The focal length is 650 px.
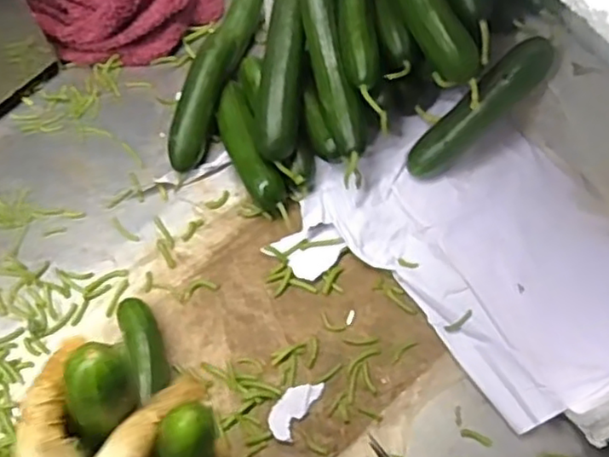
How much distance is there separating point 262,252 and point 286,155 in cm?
8.0

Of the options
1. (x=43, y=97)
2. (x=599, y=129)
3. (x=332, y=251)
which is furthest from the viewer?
(x=43, y=97)

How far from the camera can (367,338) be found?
491 millimetres

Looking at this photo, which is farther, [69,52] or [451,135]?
[69,52]

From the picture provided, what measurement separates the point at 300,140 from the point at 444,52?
0.136 meters

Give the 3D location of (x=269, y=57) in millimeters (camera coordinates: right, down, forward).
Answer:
(-28, -136, 517)

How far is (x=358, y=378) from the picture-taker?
477 millimetres

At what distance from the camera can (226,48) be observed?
0.551m

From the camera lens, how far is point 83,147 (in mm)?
571

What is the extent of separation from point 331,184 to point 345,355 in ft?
0.462

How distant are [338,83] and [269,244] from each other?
139 mm

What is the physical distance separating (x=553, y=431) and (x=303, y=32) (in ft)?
1.165

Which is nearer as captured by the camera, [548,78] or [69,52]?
[548,78]

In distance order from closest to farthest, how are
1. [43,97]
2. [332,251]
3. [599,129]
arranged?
[599,129], [332,251], [43,97]

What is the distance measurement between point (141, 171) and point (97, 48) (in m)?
0.131

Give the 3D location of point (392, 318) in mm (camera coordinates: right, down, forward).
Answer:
(67, 69, 496)

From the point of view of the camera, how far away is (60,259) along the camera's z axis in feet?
1.713

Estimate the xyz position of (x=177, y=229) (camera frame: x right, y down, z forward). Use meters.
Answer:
(-0.104, 0.001, 0.534)

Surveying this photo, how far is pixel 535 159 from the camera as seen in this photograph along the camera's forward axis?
20.89 inches

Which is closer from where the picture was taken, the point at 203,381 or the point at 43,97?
the point at 203,381

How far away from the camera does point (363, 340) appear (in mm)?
491

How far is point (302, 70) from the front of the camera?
0.524 meters

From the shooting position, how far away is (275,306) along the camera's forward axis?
19.84 inches
